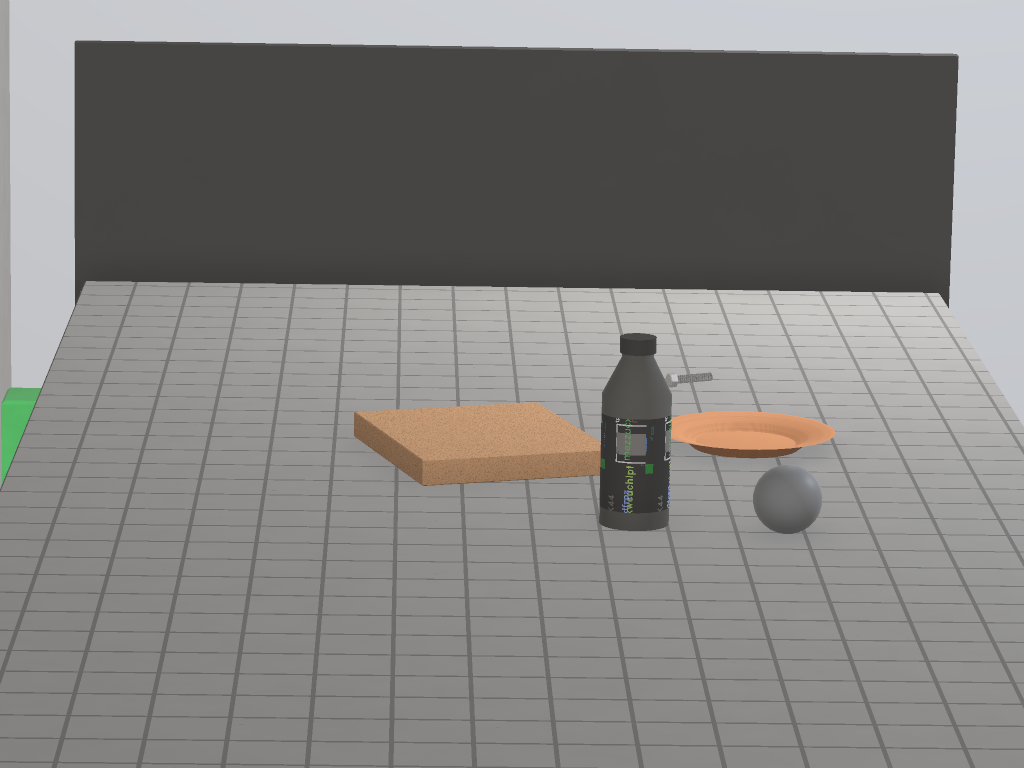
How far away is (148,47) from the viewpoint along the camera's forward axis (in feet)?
14.970

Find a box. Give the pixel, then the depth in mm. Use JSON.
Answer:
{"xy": [479, 443], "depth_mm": 3771}

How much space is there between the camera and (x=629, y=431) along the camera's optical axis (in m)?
3.548

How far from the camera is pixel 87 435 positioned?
3.879 meters

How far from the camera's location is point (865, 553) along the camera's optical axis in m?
3.505

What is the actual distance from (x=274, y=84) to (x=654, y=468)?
114.5 cm

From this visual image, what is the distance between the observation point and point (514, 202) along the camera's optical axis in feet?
15.108

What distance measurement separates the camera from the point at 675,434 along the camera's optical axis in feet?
12.704

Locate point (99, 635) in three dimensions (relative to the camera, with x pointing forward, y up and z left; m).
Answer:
(3.217, -0.186, 0.304)

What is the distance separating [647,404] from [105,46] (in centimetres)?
120.8

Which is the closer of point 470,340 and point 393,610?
point 393,610

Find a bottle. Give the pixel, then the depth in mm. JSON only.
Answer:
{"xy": [635, 440], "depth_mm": 3549}

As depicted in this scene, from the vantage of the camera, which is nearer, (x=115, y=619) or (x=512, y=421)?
(x=115, y=619)

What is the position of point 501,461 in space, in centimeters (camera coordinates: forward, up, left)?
(372.7, -6.6, 0.9)

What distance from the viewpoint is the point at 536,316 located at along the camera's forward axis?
4.464 metres

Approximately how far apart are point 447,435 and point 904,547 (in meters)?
0.471

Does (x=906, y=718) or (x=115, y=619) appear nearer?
(x=906, y=718)

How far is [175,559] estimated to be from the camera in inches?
135.61

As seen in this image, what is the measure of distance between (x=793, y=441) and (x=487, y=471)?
0.318 meters
